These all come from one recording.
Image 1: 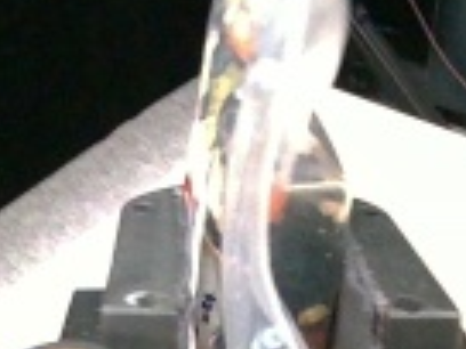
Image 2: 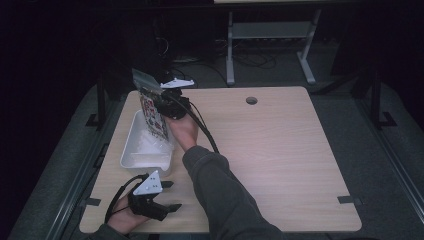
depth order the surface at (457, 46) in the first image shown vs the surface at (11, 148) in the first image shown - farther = the surface at (457, 46) in the first image shown
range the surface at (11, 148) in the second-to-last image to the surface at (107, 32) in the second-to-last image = 23.3 centimetres
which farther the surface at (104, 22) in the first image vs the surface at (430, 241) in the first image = the surface at (104, 22) in the first image
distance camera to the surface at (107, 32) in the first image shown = 114.8 centimetres
